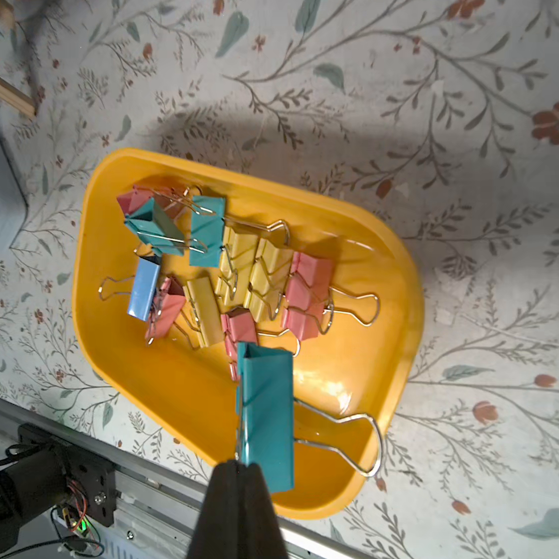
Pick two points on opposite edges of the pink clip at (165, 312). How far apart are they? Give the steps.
Actual span ≈ 5.0 cm
Edges: (159, 337), (175, 280)
Span in pixels = √((175 - 159)² + (337 - 280)²) = 59 px
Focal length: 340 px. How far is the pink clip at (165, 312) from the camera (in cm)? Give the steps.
Depth = focal length × actual span / span in pixels = 340 × 5.0 / 59 = 28.8 cm
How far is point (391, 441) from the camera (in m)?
0.218
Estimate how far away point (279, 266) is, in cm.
22.6
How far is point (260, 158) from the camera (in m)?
0.250
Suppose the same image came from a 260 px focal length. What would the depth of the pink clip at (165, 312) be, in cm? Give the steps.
Depth = focal length × actual span / span in pixels = 260 × 5.0 / 59 = 22.0 cm
